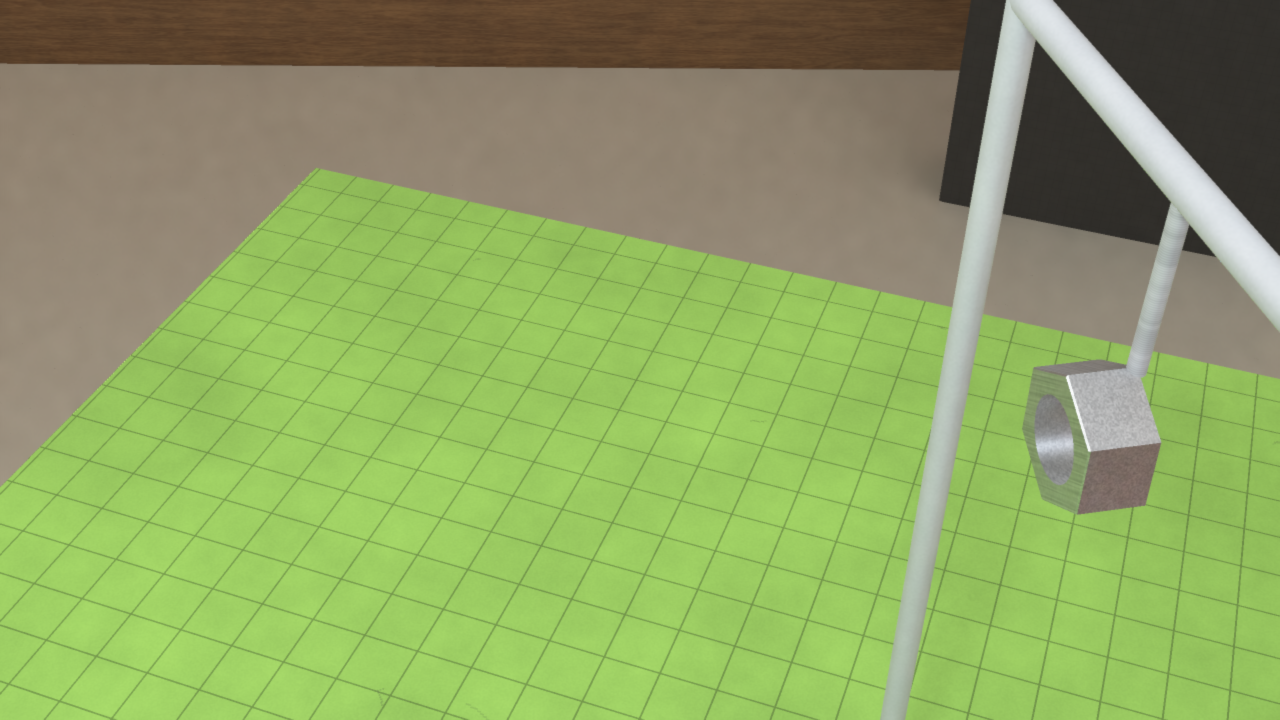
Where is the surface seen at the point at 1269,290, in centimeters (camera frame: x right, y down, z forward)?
(9.4, -1.0, 22.9)

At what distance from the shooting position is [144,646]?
54.6 centimetres

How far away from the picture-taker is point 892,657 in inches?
17.12

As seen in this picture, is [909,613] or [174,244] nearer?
[909,613]

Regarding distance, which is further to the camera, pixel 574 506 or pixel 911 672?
pixel 574 506

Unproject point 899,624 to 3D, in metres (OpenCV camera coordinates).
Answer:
(0.071, 0.073, 0.425)

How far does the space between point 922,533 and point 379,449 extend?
289mm

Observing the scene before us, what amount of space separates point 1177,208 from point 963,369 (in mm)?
116

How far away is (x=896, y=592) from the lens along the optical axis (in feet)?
1.869

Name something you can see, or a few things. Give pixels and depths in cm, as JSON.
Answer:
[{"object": "nut", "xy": [1098, 434], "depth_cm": 27.3}]

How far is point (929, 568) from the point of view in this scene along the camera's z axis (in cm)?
40.8

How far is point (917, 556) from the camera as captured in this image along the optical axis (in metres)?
0.406

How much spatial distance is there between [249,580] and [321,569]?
0.086ft

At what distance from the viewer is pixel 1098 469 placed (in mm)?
274

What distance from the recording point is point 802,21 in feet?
7.911

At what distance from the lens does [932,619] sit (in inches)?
22.04

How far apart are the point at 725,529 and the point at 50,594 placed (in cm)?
25.1

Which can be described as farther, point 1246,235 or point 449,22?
point 449,22
